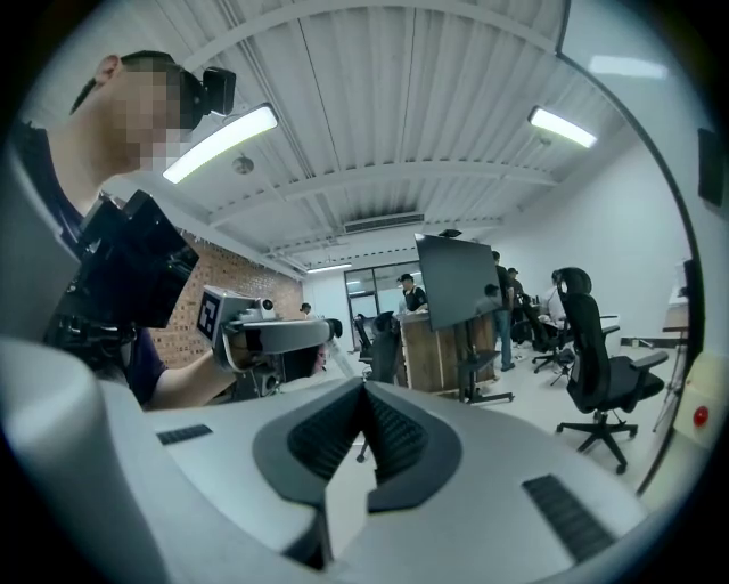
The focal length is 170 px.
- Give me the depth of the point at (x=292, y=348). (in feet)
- Approximately 0.5 feet
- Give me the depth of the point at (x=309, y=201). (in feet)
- Approximately 7.7 feet
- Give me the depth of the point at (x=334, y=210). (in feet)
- Approximately 8.9 feet
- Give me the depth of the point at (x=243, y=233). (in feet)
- Approximately 9.0 feet
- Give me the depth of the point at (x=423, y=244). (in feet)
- Approximately 4.0 feet
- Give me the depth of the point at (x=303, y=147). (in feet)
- Approximately 4.8 feet
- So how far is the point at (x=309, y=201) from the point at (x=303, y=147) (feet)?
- Approximately 3.0 feet
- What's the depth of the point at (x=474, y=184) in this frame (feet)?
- Approximately 7.4 feet
